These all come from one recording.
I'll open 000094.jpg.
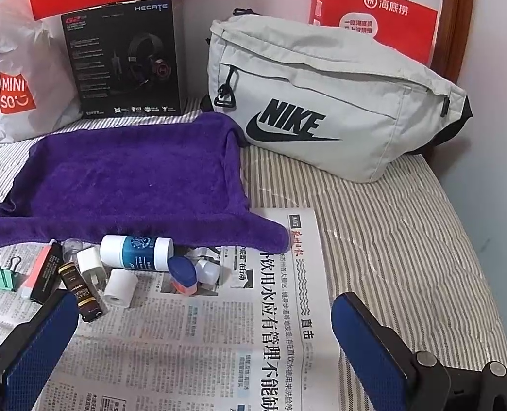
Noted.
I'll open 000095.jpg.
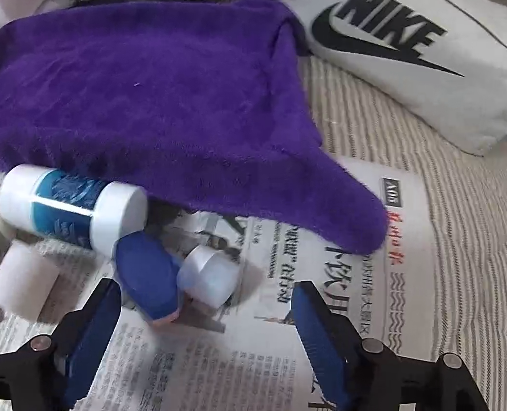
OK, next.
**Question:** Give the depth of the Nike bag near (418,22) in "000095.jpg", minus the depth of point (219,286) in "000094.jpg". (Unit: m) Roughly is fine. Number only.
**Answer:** -0.11

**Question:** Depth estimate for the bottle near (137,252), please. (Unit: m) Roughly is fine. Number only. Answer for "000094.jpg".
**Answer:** 0.29

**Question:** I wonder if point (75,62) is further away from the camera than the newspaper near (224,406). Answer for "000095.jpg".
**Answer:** yes

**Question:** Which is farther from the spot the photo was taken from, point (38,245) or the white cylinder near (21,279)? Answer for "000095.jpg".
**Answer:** point (38,245)

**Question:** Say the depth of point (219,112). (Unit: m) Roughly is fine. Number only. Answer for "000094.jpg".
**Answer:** 0.46

